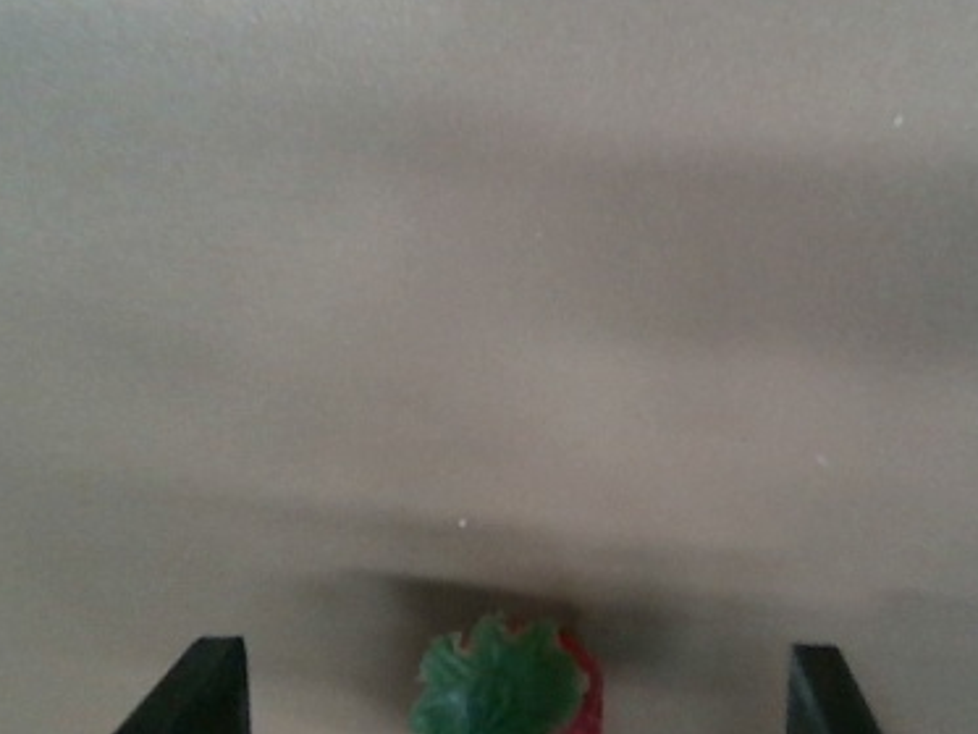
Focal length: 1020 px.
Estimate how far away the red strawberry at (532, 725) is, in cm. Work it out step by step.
Physical size ≈ 3.0 cm
Endpoints: (413, 713), (598, 732)
Size in the image = √((598 − 413)² + (732 − 713)²) = 186 px
Distance from the camera = focal length × physical size ÷ size in the image = 1020 × 3.0 ÷ 186 = 16.5 cm
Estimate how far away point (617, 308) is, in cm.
16.3
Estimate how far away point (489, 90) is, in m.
0.156
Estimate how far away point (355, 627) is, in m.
0.181
